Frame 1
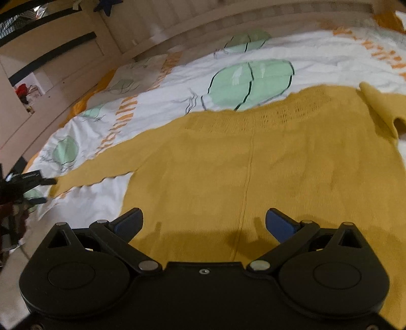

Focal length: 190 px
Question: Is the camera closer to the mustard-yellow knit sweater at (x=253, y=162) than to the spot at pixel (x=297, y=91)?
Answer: yes

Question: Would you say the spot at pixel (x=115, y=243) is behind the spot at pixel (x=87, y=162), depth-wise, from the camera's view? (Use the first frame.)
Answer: no

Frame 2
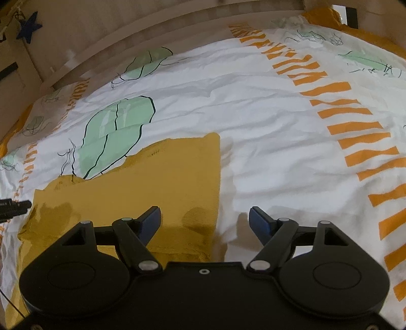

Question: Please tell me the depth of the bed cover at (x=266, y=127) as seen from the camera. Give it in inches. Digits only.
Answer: 9.1

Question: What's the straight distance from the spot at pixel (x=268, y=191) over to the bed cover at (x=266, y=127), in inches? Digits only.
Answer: 3.8

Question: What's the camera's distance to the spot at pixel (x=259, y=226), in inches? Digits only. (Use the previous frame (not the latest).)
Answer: 6.5

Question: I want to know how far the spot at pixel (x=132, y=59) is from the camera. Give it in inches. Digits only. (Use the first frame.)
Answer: 45.7

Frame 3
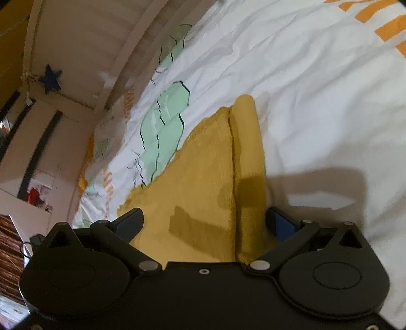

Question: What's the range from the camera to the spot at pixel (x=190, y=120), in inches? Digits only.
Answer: 11.2

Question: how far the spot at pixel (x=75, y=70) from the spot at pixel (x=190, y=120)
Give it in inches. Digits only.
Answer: 49.6

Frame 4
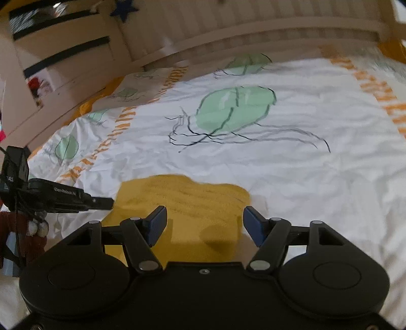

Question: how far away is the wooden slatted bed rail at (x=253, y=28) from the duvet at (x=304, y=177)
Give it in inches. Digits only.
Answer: 41.4

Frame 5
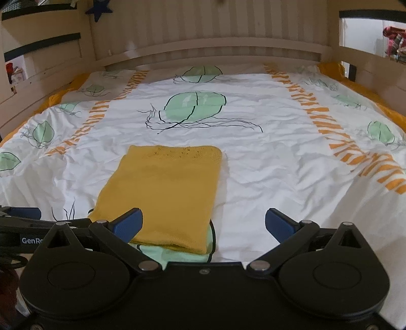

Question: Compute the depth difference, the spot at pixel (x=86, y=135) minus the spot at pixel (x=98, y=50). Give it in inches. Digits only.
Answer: -23.9

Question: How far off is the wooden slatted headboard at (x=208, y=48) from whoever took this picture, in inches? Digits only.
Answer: 45.3

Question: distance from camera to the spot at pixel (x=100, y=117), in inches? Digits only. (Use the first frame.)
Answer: 26.1

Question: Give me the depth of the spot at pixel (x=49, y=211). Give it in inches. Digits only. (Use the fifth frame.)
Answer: 11.5

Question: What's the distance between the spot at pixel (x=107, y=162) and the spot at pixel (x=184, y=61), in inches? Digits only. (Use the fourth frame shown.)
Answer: 38.7

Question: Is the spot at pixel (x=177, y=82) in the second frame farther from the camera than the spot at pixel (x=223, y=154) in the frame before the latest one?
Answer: yes

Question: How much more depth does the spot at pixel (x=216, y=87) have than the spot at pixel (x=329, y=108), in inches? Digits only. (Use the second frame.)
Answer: 4.8

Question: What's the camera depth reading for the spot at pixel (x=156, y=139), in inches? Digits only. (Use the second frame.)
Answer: 11.5

